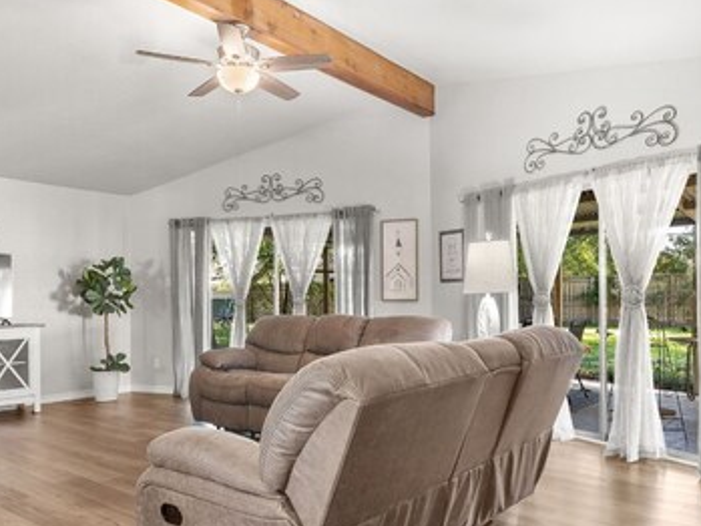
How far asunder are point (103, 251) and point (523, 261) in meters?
4.89

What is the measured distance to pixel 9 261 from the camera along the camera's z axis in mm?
6088

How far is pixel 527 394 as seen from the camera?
2.62 m

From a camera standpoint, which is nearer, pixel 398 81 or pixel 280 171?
pixel 398 81

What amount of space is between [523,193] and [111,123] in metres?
3.66

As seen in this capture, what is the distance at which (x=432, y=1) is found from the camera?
12.1 feet

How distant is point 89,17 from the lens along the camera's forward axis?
392cm

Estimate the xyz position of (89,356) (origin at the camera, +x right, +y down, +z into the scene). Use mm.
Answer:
(-3059, 1103, 7099)

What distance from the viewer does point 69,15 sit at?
152 inches

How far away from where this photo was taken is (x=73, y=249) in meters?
6.99

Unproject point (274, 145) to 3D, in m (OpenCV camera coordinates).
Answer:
(-0.84, -1.27, 6.78)

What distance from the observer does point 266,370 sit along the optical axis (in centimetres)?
547

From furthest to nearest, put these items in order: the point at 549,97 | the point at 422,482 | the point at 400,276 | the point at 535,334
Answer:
the point at 400,276
the point at 549,97
the point at 535,334
the point at 422,482

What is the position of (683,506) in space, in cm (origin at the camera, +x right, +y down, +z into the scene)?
(179, 132, 328)

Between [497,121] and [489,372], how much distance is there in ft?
11.4

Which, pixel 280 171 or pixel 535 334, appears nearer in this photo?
pixel 535 334

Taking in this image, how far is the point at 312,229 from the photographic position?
21.3ft

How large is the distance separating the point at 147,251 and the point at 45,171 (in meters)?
1.55

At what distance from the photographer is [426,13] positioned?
12.8 feet

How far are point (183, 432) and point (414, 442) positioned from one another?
2.57ft

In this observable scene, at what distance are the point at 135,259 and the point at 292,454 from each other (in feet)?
20.8

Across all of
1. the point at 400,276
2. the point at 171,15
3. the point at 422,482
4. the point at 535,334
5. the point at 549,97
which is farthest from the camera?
the point at 400,276

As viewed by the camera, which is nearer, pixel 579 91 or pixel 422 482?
pixel 422 482
